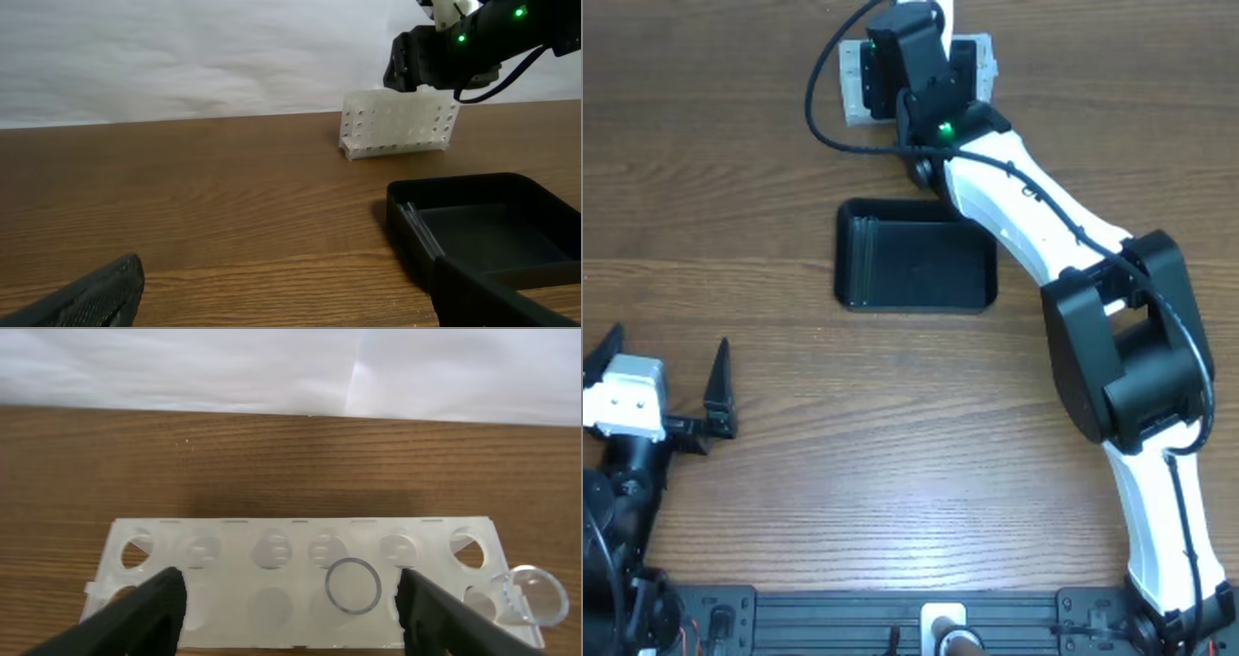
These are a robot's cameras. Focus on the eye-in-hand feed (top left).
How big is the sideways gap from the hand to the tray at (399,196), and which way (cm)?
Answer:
12.4 centimeters to the right
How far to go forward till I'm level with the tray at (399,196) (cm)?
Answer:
24.0 centimeters
